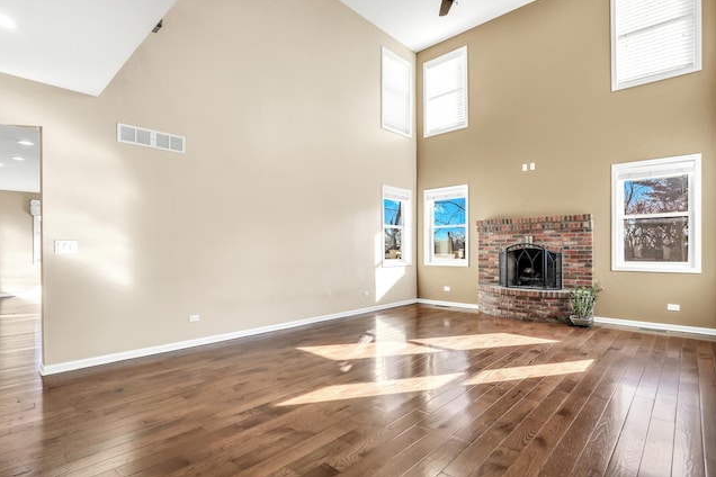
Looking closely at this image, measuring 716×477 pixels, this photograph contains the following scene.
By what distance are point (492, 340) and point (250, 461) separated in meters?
3.36

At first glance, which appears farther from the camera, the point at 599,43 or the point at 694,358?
the point at 599,43

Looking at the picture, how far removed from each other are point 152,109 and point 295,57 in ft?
7.55

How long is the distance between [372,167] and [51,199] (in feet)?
15.0

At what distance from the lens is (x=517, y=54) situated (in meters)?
6.29

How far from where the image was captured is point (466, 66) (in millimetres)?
6910

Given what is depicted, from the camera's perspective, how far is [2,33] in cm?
254

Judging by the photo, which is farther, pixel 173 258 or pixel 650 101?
pixel 650 101

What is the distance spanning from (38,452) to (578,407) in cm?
342

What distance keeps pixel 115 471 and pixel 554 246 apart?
19.5ft

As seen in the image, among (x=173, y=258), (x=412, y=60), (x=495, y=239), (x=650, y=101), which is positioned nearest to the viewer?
(x=173, y=258)

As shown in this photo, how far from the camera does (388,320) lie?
5.72 m

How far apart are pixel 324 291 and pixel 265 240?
1.34m

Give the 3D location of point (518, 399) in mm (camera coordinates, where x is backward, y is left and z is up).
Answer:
(-2717, -1197, -1206)

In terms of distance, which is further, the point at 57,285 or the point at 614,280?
the point at 614,280

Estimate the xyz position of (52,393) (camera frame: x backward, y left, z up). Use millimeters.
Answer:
(-2949, 2476, -1254)

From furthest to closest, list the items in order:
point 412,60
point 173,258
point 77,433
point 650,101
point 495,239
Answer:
1. point 412,60
2. point 495,239
3. point 650,101
4. point 173,258
5. point 77,433

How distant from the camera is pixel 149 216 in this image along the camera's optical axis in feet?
13.1

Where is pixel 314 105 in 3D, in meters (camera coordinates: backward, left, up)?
(-5.67, 0.68, 2.08)

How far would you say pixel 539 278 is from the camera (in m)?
5.98

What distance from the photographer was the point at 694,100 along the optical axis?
15.6 feet

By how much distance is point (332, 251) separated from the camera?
231 inches

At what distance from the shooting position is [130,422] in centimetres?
243
